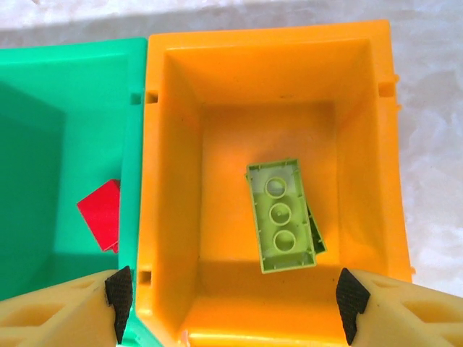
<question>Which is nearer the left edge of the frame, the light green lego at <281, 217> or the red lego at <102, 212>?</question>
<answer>the red lego</answer>
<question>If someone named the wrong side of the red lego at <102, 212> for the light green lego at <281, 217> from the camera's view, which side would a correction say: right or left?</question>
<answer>right</answer>
